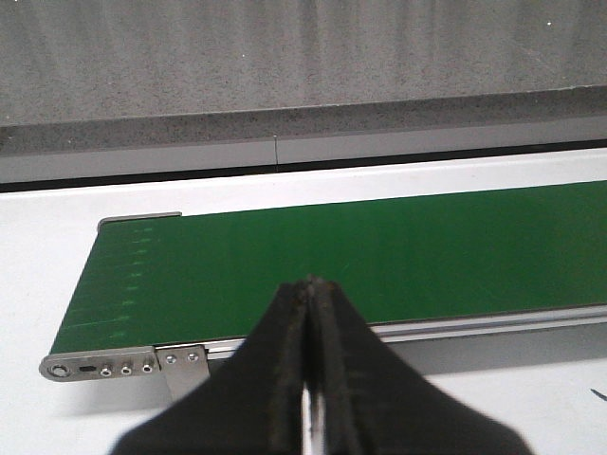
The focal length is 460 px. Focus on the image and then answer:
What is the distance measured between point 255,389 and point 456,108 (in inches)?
24.06

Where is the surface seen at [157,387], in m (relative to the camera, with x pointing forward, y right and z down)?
(0.381, -0.119, 0.148)

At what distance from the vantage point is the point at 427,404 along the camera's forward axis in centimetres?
6.7

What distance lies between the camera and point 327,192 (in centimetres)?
60.9

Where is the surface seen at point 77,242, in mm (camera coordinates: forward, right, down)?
(525, -254, 41)

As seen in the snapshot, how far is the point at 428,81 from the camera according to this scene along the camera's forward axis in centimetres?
60.6

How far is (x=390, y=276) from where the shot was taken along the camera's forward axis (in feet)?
1.246

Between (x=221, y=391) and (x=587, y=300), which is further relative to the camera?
(x=587, y=300)

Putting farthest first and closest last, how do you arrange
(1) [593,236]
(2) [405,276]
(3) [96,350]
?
(1) [593,236] → (2) [405,276] → (3) [96,350]

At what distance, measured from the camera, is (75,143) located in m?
0.591

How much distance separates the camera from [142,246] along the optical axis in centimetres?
42.1

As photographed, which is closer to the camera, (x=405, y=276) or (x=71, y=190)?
(x=405, y=276)

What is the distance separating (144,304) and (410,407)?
33.4cm

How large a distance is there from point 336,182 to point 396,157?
9.9cm

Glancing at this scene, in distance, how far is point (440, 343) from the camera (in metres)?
0.410

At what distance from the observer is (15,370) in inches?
15.45

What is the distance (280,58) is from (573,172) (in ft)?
1.404

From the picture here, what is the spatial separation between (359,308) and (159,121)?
37.4 centimetres

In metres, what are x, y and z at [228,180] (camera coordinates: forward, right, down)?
(0.629, -0.103, -0.034)

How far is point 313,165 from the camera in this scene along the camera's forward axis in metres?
0.652

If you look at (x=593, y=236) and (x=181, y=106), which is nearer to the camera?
(x=593, y=236)

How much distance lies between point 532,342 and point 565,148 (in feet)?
1.226

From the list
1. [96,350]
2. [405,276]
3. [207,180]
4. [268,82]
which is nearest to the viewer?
[96,350]
